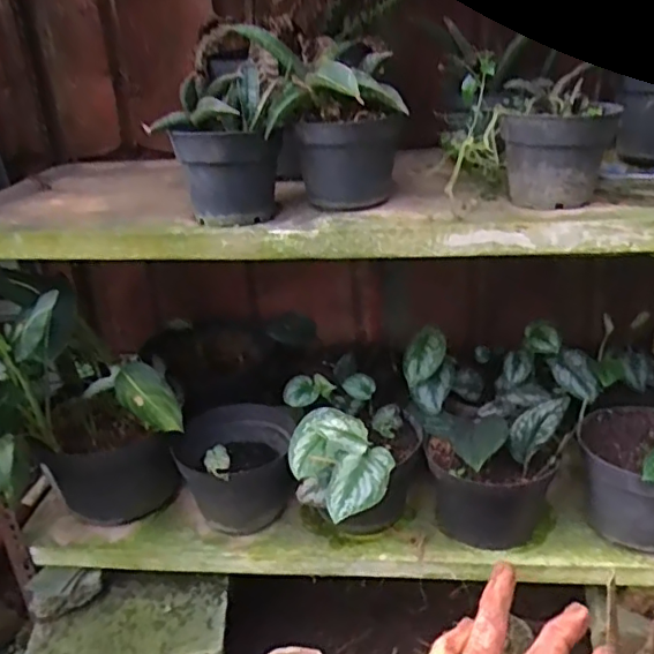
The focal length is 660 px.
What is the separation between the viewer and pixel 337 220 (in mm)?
708

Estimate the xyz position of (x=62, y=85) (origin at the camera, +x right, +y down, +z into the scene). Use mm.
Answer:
(-460, -419, 1148)

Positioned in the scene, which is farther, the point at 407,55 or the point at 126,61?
the point at 126,61

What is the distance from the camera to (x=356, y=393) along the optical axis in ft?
2.956

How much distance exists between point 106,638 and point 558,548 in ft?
2.041

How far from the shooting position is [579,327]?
117.4 cm

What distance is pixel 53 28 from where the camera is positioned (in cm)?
109.9

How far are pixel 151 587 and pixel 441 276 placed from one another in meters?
0.726

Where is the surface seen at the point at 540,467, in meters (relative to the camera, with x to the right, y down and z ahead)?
(0.277, 0.183, 0.854)

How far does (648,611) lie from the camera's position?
2.735 ft

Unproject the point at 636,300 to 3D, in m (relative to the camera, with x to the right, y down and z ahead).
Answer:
(0.521, -0.045, 1.108)

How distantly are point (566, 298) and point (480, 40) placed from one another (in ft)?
1.514

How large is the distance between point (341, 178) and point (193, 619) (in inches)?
24.93

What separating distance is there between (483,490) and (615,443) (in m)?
0.229

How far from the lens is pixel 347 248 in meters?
0.695

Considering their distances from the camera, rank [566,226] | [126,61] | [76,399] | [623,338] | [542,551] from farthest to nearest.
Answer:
[126,61], [623,338], [76,399], [542,551], [566,226]

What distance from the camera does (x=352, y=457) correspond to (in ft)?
2.452

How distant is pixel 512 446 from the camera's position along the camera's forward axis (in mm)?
818

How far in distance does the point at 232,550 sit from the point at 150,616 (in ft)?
0.510

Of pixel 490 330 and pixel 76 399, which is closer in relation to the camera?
pixel 76 399

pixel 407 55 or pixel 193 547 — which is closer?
pixel 193 547

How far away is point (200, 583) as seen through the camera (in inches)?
38.58

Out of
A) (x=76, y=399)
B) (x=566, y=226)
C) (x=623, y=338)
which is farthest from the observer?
(x=623, y=338)
